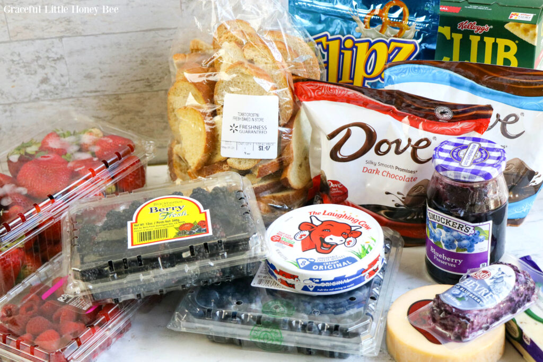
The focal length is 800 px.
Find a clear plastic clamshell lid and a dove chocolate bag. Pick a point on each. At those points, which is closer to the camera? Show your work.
Clear plastic clamshell lid: pixel (164, 239), depth ≈ 73.7 cm
Dove chocolate bag: pixel (381, 148), depth ≈ 84.2 cm
Depths: 73.7 < 84.2
Closer to the camera: clear plastic clamshell lid
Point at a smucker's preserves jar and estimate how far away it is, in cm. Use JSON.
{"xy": [466, 207], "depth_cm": 74.0}
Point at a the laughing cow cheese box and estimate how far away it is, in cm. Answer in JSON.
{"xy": [324, 248], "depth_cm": 75.6}
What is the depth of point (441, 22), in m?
0.887
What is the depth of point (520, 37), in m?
0.842
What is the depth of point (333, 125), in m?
0.854
